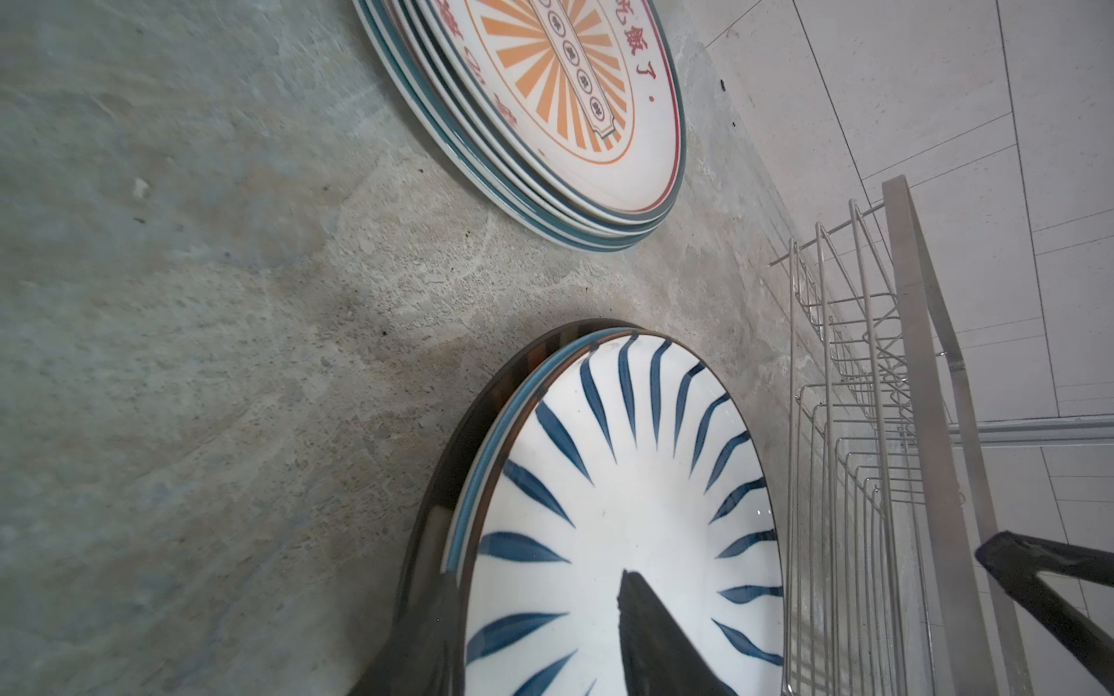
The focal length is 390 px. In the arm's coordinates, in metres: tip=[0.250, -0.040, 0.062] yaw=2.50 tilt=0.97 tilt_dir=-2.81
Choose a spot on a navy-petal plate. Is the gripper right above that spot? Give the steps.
Navy-petal plate: pixel (614, 484)
Where the gripper would land: (477, 579)
Gap right in the image ≈ 0.072 m
Gap up in the image ≈ 0.025 m
Image right, in the arm's axes = (cos(yaw), sin(yaw)) = (cos(2.50), sin(2.50)) = (-0.801, 0.598)
Image up, in the arm's axes = (-sin(yaw), cos(yaw)) = (-0.598, -0.801)
Move = gap right · image right + gap up · image up = 0.072 · (-0.801, 0.598) + 0.025 · (-0.598, -0.801) = (-0.073, 0.023) m
New position = tip + move = (0.250, -0.040) + (-0.073, 0.023) = (0.177, -0.017) m
Distance to move = √((-0.073)² + 0.023²) = 0.077 m
Lined up (within 0.02 m)? 0.077 ≥ 0.02, so no
